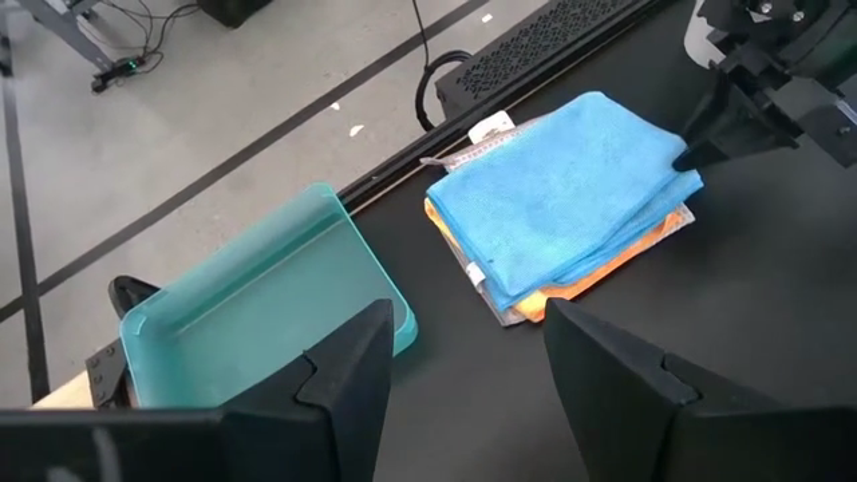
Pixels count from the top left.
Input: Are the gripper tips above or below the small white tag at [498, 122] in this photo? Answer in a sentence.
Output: The gripper tips appear below the small white tag at [498, 122] in the photo.
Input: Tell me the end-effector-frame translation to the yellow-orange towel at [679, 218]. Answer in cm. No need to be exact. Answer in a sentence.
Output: The fingertips will meet the yellow-orange towel at [679, 218] after a gripper-frame move of 22 cm right, 6 cm down and 29 cm forward.
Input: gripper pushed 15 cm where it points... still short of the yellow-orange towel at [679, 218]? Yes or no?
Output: Yes.
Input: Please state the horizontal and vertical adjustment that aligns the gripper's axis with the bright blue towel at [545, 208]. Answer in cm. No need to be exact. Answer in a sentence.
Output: Aligning the claw with the bright blue towel at [545, 208] in the end effector's frame takes 9 cm right and 5 cm down.
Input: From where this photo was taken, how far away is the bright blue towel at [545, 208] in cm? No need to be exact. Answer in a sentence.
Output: The camera is 40 cm from the bright blue towel at [545, 208].
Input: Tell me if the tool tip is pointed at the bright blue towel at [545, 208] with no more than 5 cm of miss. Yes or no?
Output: No.
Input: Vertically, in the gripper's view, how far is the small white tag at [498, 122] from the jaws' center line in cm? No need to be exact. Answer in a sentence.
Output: It's 2 cm up.
